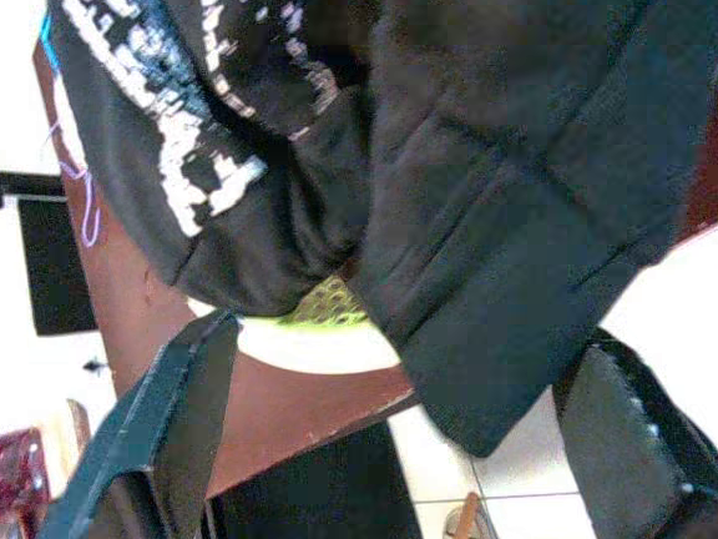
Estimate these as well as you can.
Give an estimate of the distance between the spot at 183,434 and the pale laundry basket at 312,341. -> Estimated: 13.4 cm.
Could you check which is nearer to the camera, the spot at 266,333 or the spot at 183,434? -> The spot at 183,434.
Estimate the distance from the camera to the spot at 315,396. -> I'd say 32.3 cm.
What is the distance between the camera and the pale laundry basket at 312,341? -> Looks like 21.1 cm.
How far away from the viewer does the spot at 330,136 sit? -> Somewhere near 15.6 cm.
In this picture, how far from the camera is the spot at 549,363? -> It's about 9.3 cm away.
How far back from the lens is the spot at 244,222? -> About 16.7 cm.
